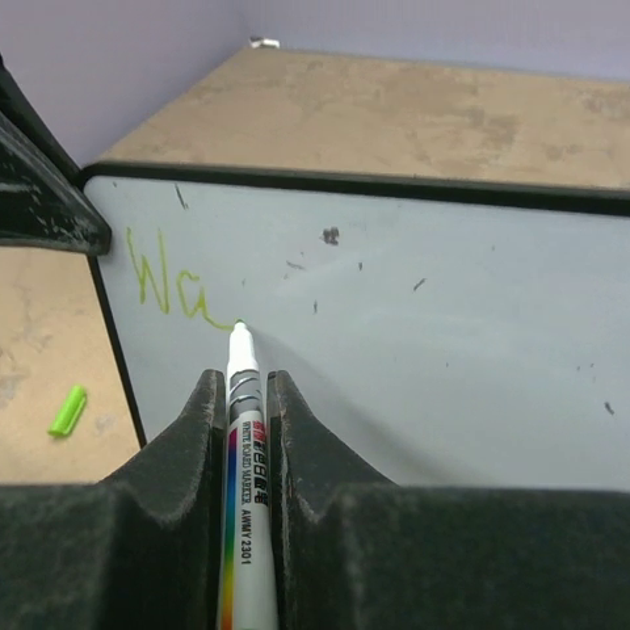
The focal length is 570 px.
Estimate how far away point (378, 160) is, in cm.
53.7
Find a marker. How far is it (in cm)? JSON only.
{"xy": [246, 565], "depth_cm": 8.9}
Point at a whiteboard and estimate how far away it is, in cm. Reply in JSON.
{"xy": [536, 348], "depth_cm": 16.1}
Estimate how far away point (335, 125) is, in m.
0.599
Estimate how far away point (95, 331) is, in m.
0.489
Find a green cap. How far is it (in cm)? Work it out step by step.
Position in the image: (64, 423)
Edges: (56, 436), (83, 388)
Span in pixels = sqrt((83 - 56)^2 + (436 - 388)^2) = 55 px
Real span: about 4.1 cm
Depth = focal length * real span / span in pixels = 570 * 4.1 / 55 = 42.5 cm
